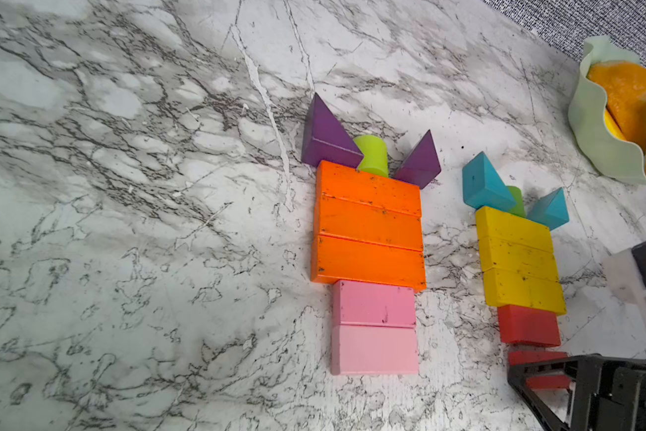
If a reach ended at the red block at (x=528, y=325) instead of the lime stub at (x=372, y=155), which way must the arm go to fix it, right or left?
left
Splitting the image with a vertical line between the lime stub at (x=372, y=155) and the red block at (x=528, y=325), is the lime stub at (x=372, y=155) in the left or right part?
left
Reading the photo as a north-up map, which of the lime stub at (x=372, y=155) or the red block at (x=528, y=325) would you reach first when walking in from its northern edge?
the lime stub
